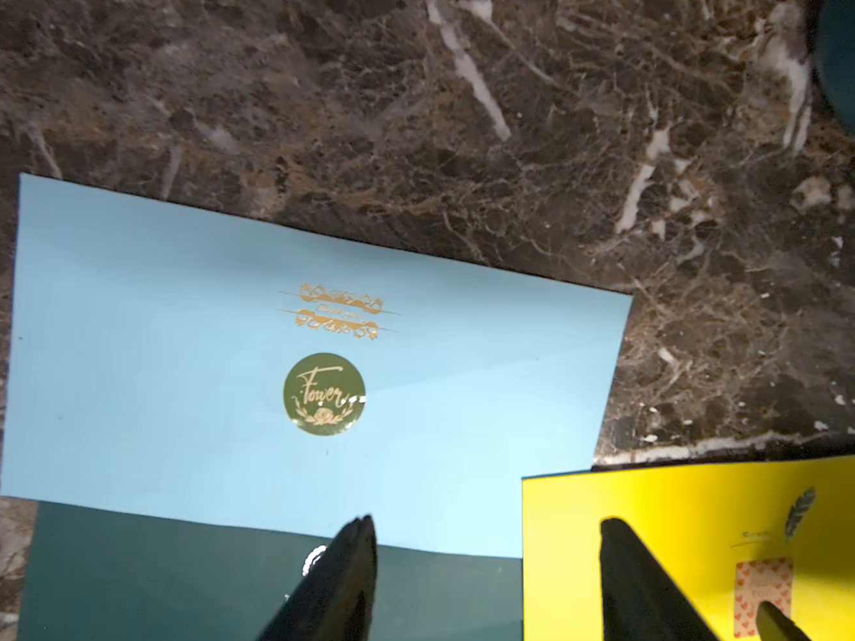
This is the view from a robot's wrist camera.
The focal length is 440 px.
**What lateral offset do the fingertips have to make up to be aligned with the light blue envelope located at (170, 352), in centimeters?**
left by 11.3 cm

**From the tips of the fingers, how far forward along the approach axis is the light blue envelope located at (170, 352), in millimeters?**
71 mm

